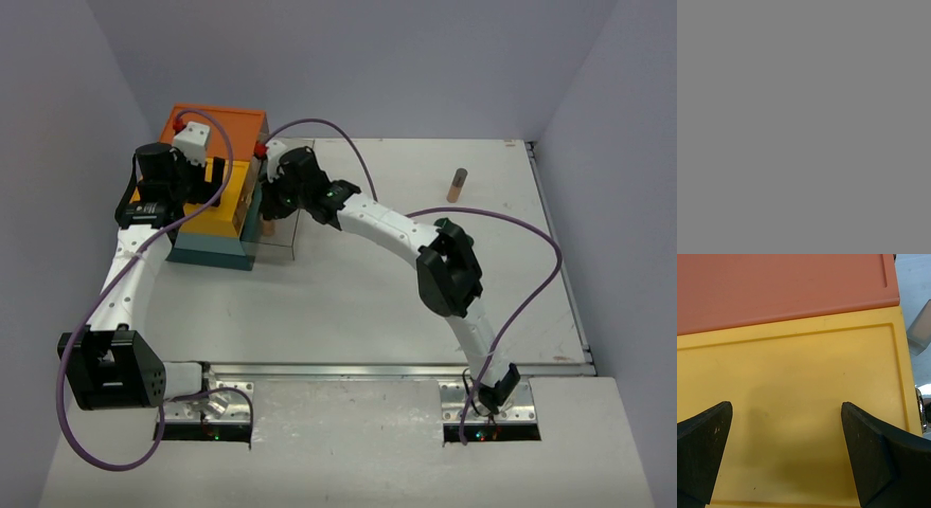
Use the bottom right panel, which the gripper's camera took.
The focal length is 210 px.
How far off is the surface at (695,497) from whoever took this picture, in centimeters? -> 9.4
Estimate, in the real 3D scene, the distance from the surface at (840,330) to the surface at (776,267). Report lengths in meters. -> 0.091
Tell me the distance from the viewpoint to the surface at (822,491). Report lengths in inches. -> 5.9
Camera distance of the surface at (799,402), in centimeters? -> 16.8
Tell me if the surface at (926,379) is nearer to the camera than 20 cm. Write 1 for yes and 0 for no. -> 0
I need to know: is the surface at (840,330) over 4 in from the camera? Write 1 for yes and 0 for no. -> 1
